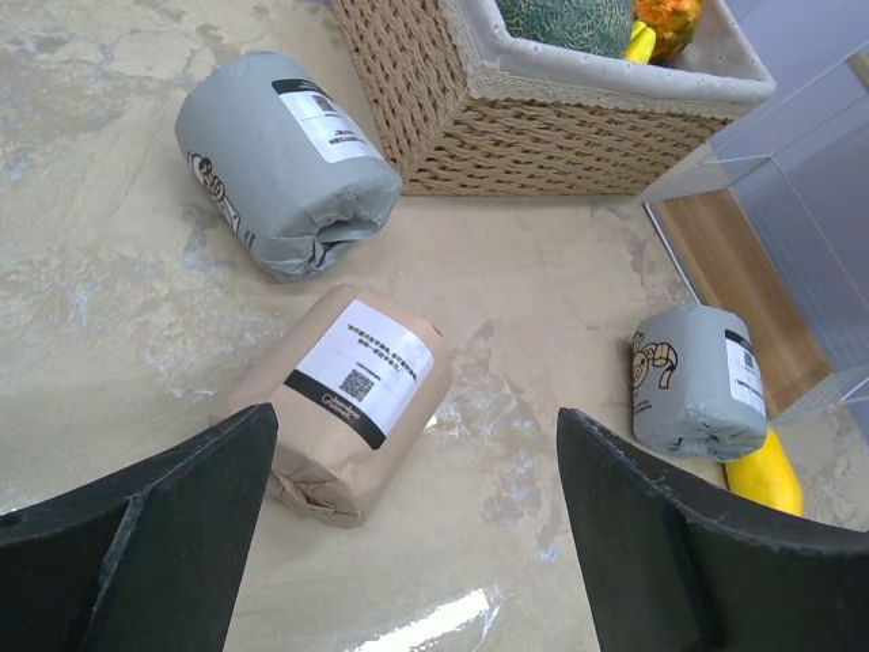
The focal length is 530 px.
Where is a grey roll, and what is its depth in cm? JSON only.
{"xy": [291, 170], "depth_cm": 32.5}
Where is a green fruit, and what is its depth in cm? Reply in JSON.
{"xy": [587, 26], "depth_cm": 38.6}
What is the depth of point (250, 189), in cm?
33.1
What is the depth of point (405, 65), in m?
0.441
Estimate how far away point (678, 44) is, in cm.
54.4
